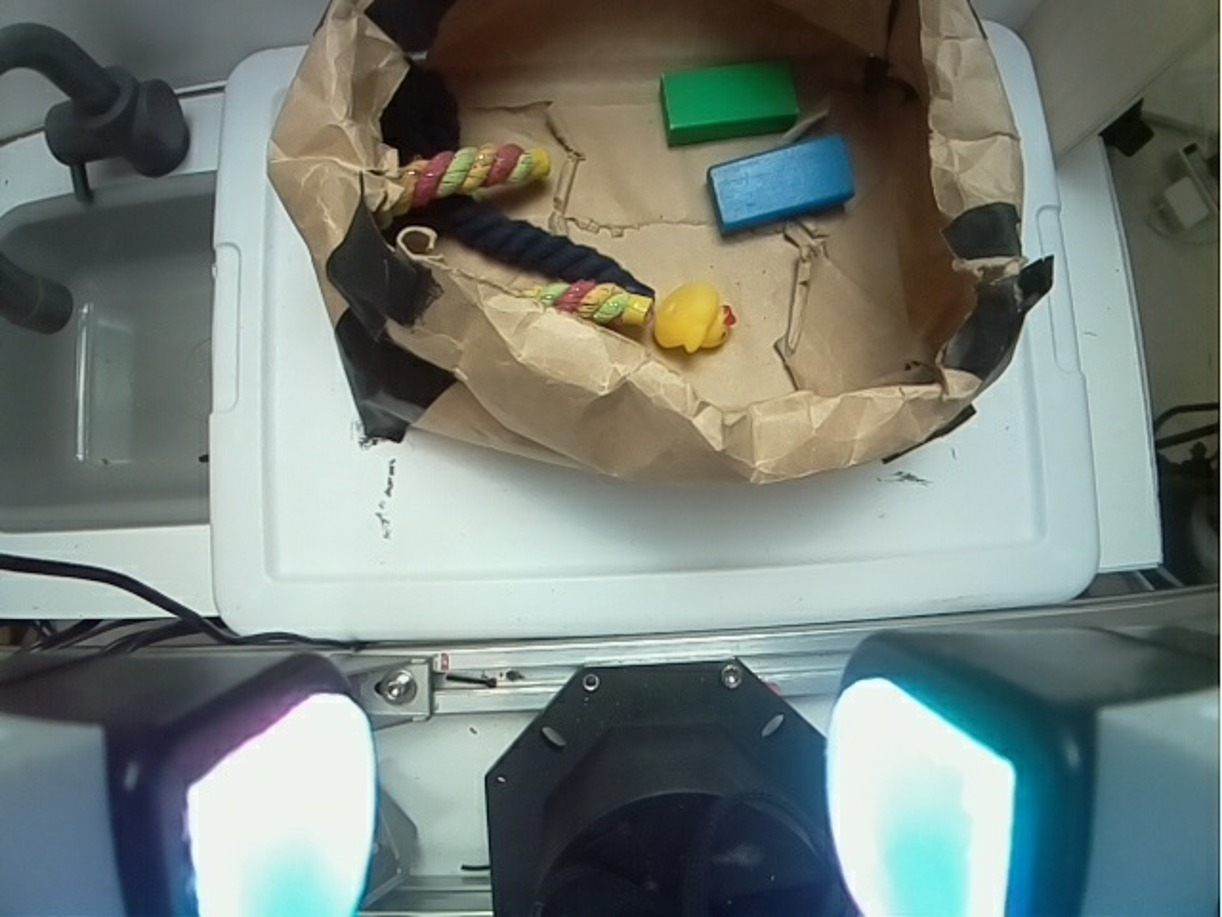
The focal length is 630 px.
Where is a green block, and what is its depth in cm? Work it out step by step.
Pixel: (745, 100)
Endpoints: (663, 110), (795, 93)
Size in the image = √((795 − 663)² + (110 − 93)²) = 133 px
True size ≈ 6.3 cm
Depth = focal length × true size / size in the image = 630 × 6.3 / 133 = 29.8 cm
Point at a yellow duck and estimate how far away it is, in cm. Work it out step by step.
Pixel: (694, 319)
Endpoints: (659, 345), (721, 300)
Size in the image = √((721 − 659)² + (345 − 300)²) = 77 px
True size ≈ 3.4 cm
Depth = focal length × true size / size in the image = 630 × 3.4 / 77 = 27.8 cm
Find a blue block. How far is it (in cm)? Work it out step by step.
Pixel: (783, 182)
Endpoints: (715, 200), (848, 166)
Size in the image = √((848 − 715)² + (200 − 166)²) = 137 px
True size ≈ 6.1 cm
Depth = focal length × true size / size in the image = 630 × 6.1 / 137 = 28.1 cm
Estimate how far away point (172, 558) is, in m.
0.289
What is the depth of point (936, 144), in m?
0.199
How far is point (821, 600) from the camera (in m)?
0.276
